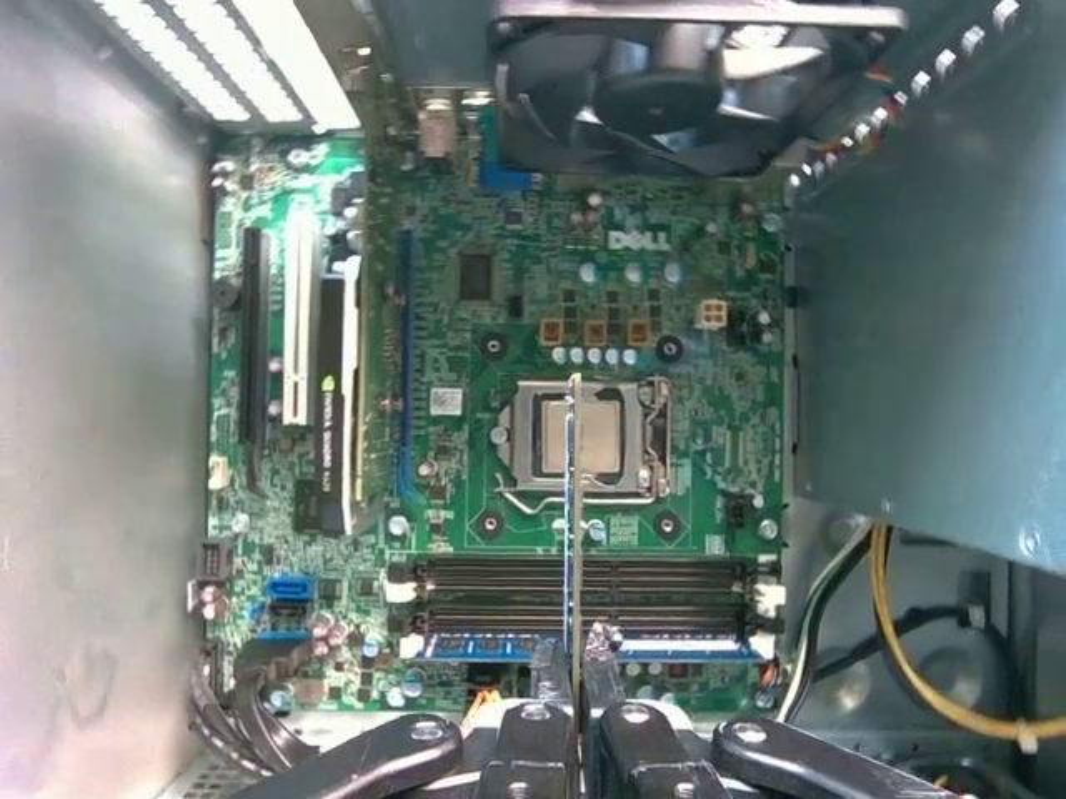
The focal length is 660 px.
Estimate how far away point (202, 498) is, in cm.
27.8
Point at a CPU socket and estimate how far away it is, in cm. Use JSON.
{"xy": [623, 415], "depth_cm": 27.6}
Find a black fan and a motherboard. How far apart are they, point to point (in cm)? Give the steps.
Black fan: pixel (608, 87), depth: about 17.7 cm
Motherboard: pixel (412, 298), depth: about 27.7 cm
Difference across the image: about 8.1 cm
Depth difference = 27.7 - 17.7 = 10.0 cm
Straight-line distance = sqrt(difference across the image^2 + depth difference^2) = sqrt(8.1^2 + 10.0^2) = 12.9 cm
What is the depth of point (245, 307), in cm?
26.8
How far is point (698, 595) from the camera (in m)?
0.275
